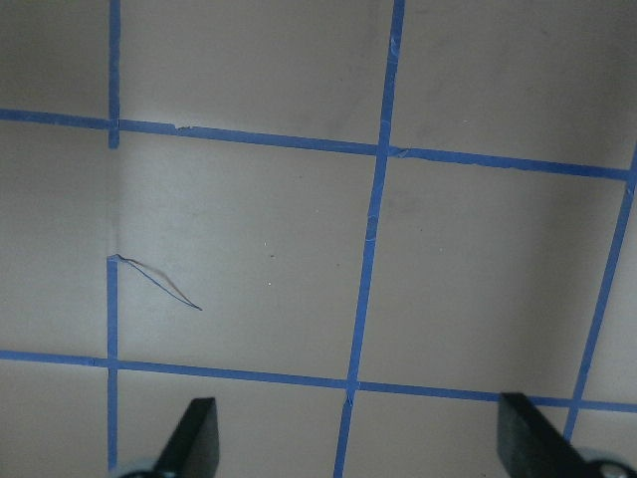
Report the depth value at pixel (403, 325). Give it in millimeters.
Depth: 468 millimetres.
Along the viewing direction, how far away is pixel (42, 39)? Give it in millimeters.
About 403 millimetres.
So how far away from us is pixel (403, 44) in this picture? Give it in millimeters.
Around 406 millimetres.
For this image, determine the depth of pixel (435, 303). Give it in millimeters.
463 millimetres or so.
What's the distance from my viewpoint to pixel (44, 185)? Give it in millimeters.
The camera is 434 millimetres from pixel (44, 185).
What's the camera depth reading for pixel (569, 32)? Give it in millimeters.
Close to 405 millimetres.
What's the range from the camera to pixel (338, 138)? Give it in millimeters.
Its depth is about 425 millimetres.
